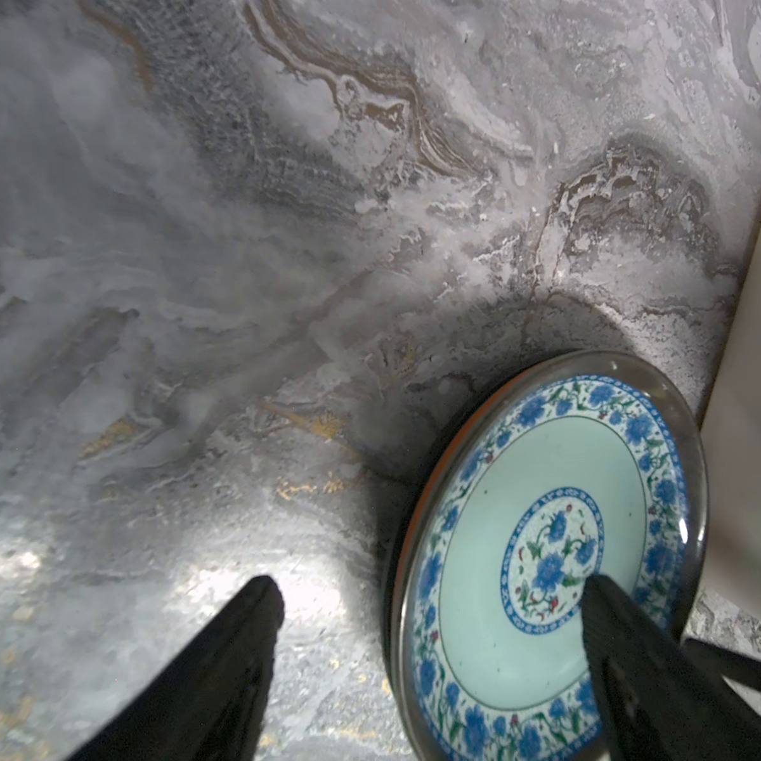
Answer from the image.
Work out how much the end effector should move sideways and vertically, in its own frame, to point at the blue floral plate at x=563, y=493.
52 mm to the right, 31 mm down

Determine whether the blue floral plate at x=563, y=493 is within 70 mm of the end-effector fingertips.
No

